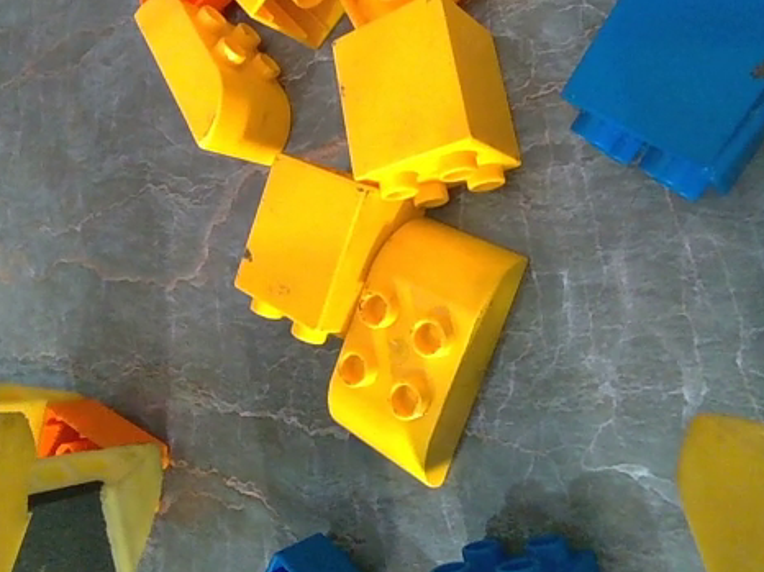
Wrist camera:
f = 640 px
Say the blue brick at (704, 56) is blown rightward. Does it drift toward the edge or the middle of the image?

The edge.

Suppose a pointer is wrongly resting on the blue brick at (704, 56) instead of the yellow cube at (423, 94). To fix it, should it slide left or right in the picture?

Left.

